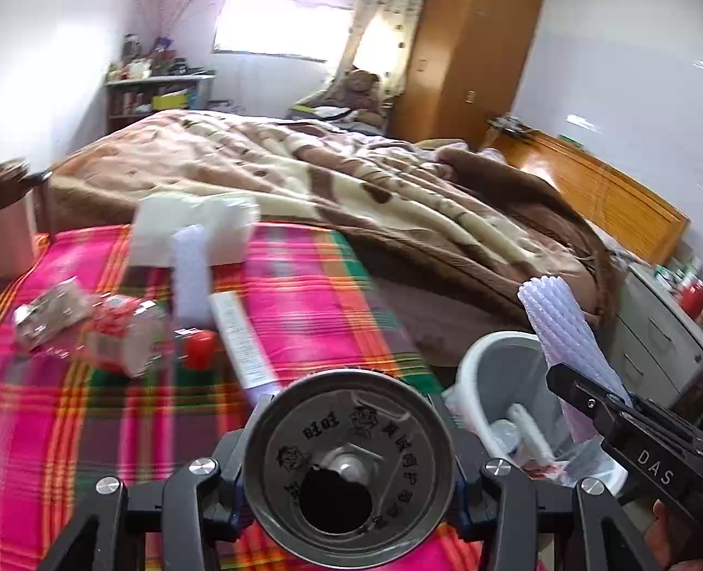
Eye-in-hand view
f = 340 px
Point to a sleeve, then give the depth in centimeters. (564, 328), 17.6 cm
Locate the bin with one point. (474, 360)
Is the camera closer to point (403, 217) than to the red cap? nope
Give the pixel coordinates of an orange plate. No orange plate in view, so I can't say.
